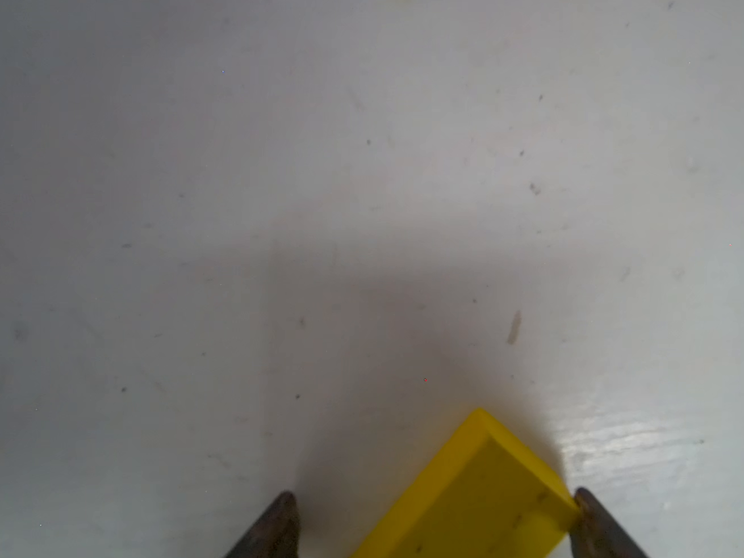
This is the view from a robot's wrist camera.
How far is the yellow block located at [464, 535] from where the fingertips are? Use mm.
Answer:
15 mm
